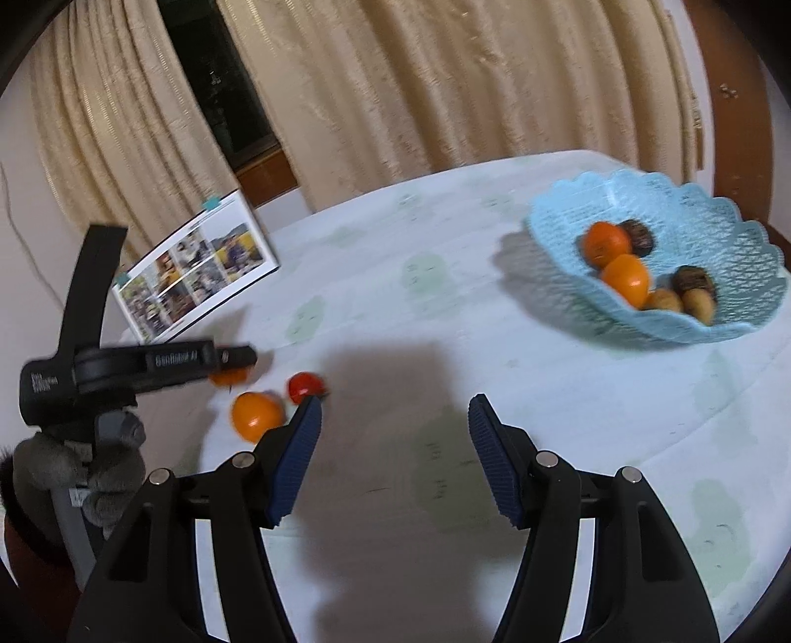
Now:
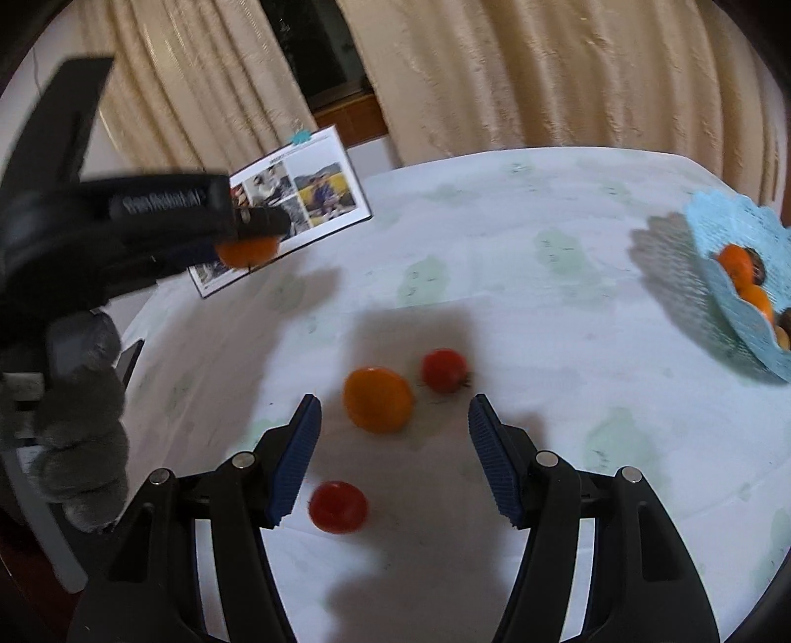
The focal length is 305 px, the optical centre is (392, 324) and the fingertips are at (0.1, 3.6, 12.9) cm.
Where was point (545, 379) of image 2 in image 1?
[387, 387]
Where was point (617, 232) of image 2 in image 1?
[486, 241]
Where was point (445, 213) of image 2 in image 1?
[336, 254]
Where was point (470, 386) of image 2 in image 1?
[327, 400]
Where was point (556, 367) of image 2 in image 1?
[399, 375]
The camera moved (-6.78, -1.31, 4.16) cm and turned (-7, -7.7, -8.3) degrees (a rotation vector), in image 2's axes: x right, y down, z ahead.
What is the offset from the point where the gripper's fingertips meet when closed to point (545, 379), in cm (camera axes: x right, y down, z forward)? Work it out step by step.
In image 1: (387, 387)
Lens distortion: too large to triangulate
Depth ≈ 15.5 cm
Right of the camera ≈ 8.7 cm
Down from the camera ≈ 3.1 cm
Offset = (right, down, depth) − fingertips = (8.7, 3.1, 15.5) − (0.1, 3.6, 12.9) = (8.6, -0.5, 2.6) cm
Between the fingers? no
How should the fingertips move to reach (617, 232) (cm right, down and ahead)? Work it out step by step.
In image 1: (486, 241)
Lens distortion: too large to triangulate
Depth ≈ 21.9 cm
Right of the camera ≈ 21.2 cm
Down from the camera ≈ -8.7 cm
Offset = (right, down, depth) − fingertips = (21.2, -8.7, 21.9) − (0.1, 3.6, 12.9) = (21.1, -12.3, 9.0) cm
Between the fingers? no
